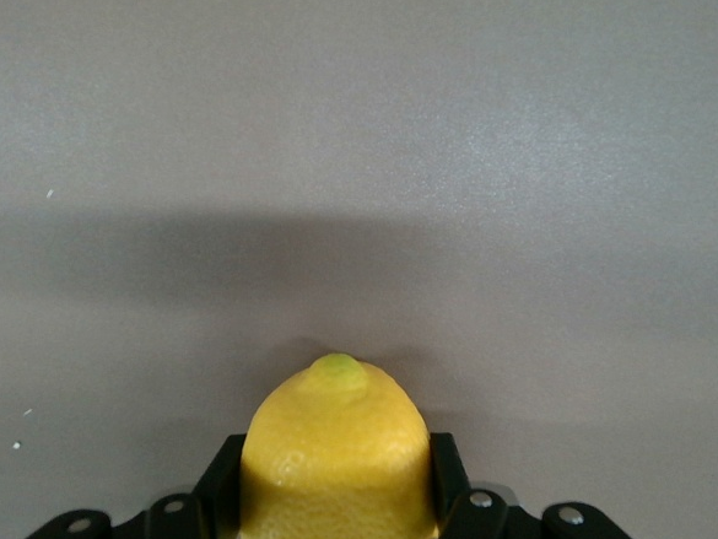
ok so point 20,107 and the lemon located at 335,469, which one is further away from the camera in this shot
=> point 20,107
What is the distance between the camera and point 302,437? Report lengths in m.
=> 0.129
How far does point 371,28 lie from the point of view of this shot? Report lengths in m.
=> 0.154
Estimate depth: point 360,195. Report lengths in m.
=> 0.161
